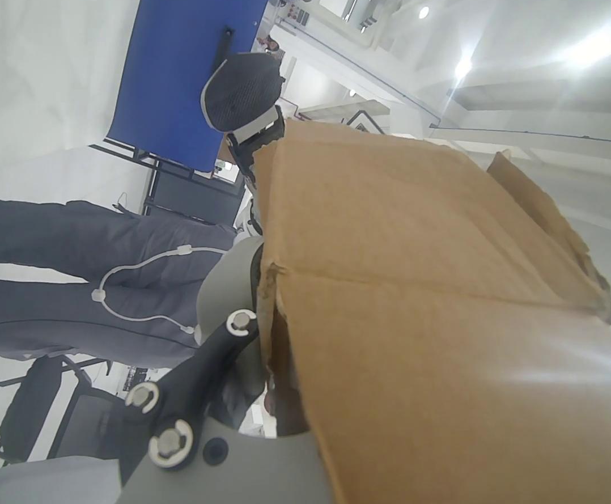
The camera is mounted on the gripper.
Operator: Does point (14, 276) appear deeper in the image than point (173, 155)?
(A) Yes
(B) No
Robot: A
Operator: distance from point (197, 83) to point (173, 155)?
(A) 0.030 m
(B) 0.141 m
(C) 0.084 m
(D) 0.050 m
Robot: B
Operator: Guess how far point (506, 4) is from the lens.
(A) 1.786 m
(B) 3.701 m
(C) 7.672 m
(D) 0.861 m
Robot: B
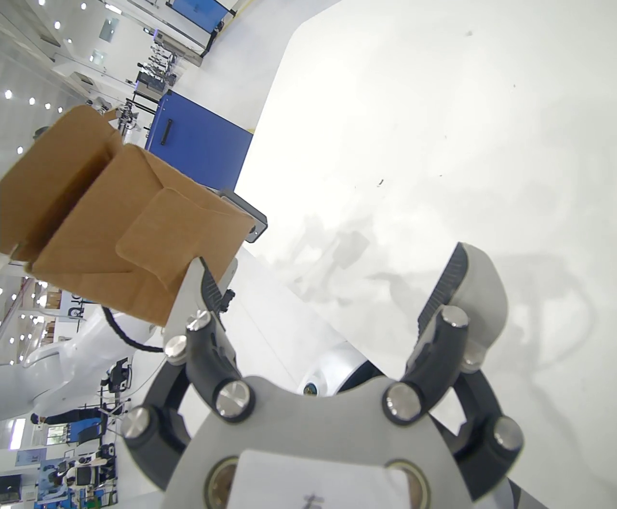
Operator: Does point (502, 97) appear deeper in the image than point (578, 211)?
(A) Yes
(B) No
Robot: A
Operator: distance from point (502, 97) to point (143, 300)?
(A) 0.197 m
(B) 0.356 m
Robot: B
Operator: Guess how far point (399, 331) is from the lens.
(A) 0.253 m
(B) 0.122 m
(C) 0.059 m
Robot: A
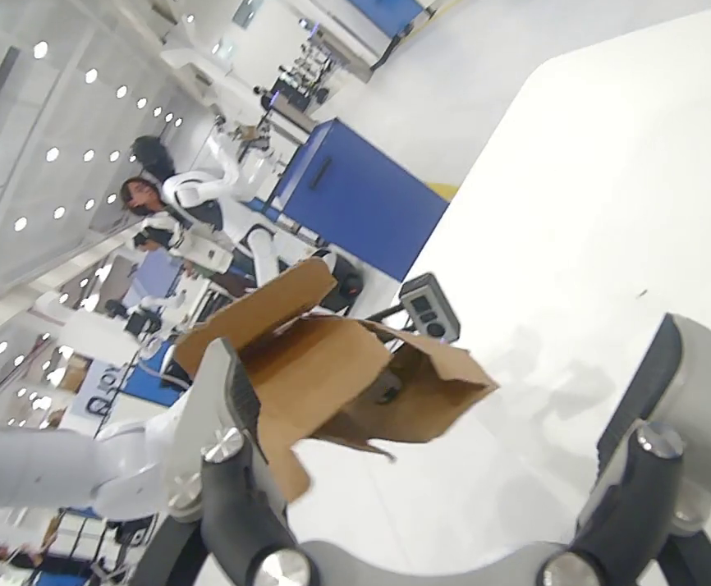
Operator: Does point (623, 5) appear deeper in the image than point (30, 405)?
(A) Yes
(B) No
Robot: B
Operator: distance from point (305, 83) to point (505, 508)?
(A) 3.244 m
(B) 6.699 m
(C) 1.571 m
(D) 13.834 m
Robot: B
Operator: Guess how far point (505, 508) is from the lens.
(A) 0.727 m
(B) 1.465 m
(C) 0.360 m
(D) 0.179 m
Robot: C
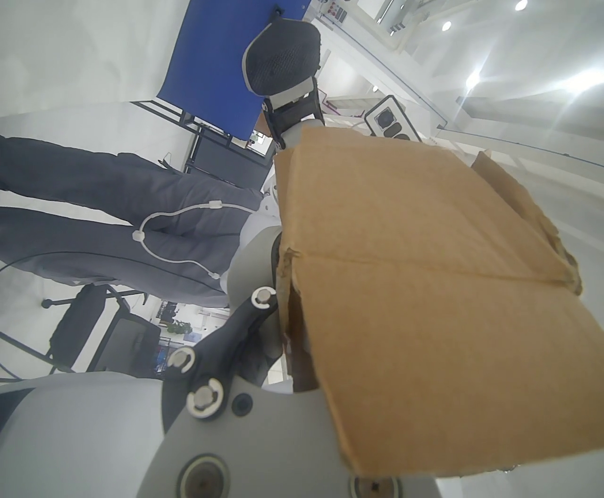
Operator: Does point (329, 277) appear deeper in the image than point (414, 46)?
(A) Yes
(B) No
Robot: B
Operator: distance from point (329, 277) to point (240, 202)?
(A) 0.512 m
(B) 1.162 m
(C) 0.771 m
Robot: C
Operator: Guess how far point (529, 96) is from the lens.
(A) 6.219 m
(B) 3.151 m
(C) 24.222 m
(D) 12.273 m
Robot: B
